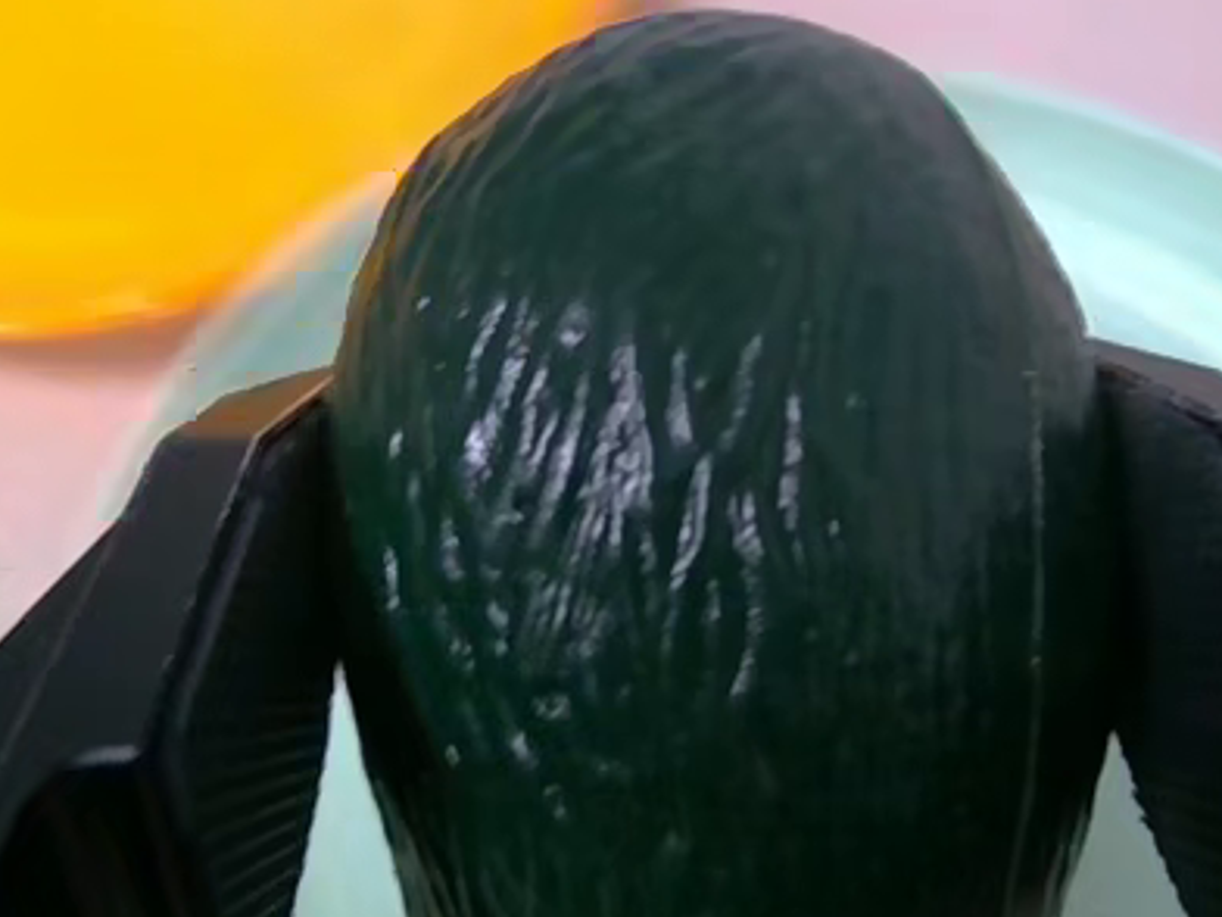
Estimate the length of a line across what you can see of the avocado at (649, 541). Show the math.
True span ≈ 4.8 cm
Endpoints: (350, 541), (1111, 541)
Span in pixels = 1111 - 350 = 761 px
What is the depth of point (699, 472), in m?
0.07
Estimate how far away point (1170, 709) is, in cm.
7.7
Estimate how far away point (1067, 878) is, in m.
0.08
